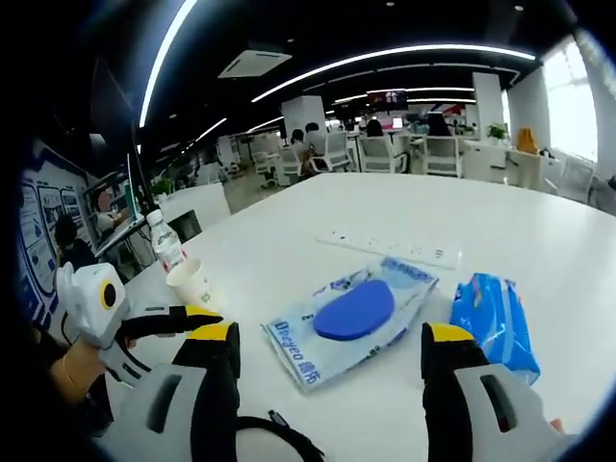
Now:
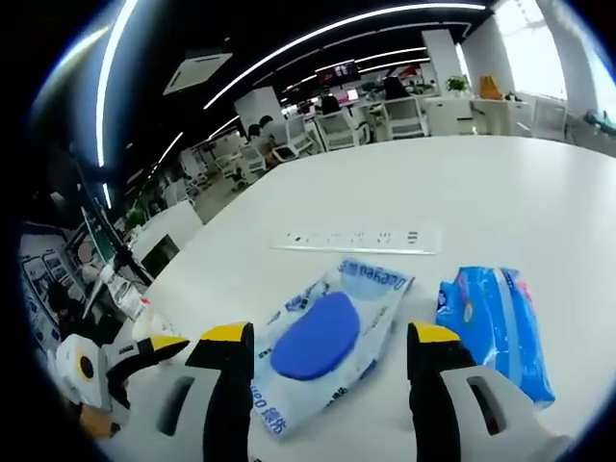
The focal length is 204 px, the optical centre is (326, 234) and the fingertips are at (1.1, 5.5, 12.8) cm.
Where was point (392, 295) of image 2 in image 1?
[422, 287]
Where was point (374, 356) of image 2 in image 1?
[405, 326]
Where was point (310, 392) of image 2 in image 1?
[347, 349]
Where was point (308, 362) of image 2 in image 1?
[347, 327]
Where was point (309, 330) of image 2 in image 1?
[350, 304]
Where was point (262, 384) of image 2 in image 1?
[302, 341]
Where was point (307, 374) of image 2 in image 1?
[346, 335]
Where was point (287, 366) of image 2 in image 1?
[328, 328]
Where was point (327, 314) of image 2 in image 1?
[368, 294]
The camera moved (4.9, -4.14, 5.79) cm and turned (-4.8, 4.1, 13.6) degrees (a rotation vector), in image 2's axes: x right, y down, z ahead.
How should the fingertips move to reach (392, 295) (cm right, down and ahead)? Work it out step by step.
Same point in image 1: (422, 287)
Lens distortion: small
With the camera's turn undone = (422, 287) rotated by (4.8, -4.1, -13.6) degrees = (411, 247)
Disparity in y = 247 - 295 = -48 px
Pixels from centre = 247 - 234 = 13 px
Depth = (focal length · move down - pixels from centre · move ahead) / disparity = (204 · (-4.14) - 13 · 5.79) / (-48) = (-844.56 - 75.27) / (-48) = -919.83 / (-48) = 19.2 cm
Right of the camera ≈ 6.6 cm
Down from the camera ≈ 6.1 cm
From the fingertips = (right, down, depth) - fingertips = (6.6, 6.1, 19.2) - (1.1, 5.5, 12.8) = (5.5, 0.6, 6.4) cm
Would closing now pinch that exact spot? no
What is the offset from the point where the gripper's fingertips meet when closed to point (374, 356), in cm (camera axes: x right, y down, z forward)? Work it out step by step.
Same point in image 1: (405, 326)
Lens distortion: too large to triangulate
Estimated depth ≈ 14.9 cm
Right of the camera ≈ 4.1 cm
Down from the camera ≈ 10.4 cm
From the fingertips = (right, down, depth) - fingertips = (4.1, 10.4, 14.9) - (1.1, 5.5, 12.8) = (3.0, 4.9, 2.1) cm
Would closing now pinch that exact spot? no
